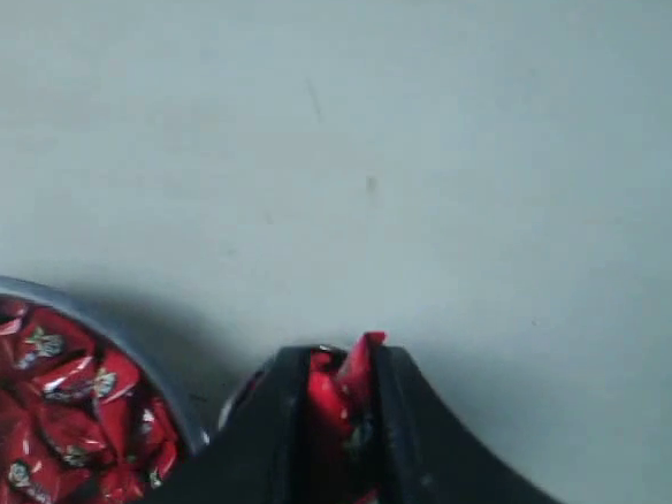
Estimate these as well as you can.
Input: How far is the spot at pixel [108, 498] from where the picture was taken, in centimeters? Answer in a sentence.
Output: Relative to the camera, the spot at pixel [108, 498] sits at a depth of 25.1 centimeters.
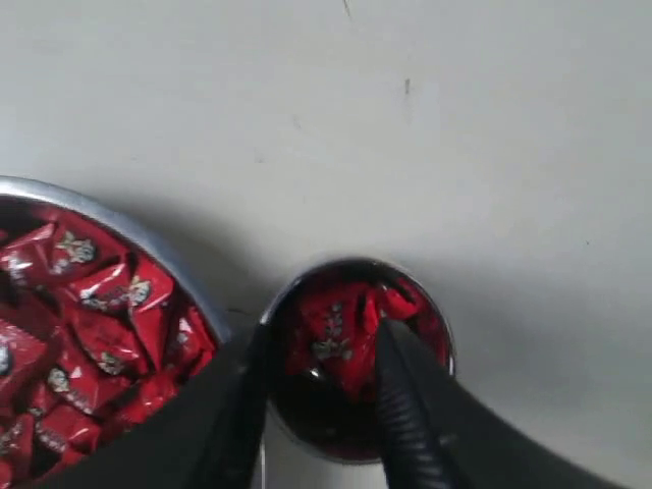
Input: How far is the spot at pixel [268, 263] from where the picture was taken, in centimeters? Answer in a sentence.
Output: Relative to the camera, the spot at pixel [268, 263] sits at a depth of 24.2 centimeters.
